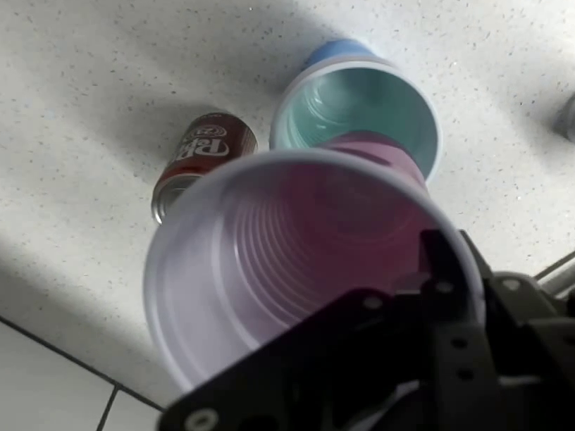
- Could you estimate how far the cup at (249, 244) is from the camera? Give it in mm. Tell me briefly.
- In this image, the depth of the cup at (249, 244) is roughly 203 mm.
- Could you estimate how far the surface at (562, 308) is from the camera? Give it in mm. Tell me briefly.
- In this image, the depth of the surface at (562, 308) is roughly 118 mm.
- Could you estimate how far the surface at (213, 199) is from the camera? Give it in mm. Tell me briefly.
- In this image, the depth of the surface at (213, 199) is roughly 169 mm.
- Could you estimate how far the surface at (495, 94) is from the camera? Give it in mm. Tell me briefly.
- In this image, the depth of the surface at (495, 94) is roughly 388 mm.
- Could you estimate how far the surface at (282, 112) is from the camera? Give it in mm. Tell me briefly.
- In this image, the depth of the surface at (282, 112) is roughly 271 mm.
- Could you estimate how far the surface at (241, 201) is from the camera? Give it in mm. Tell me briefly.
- In this image, the depth of the surface at (241, 201) is roughly 193 mm.
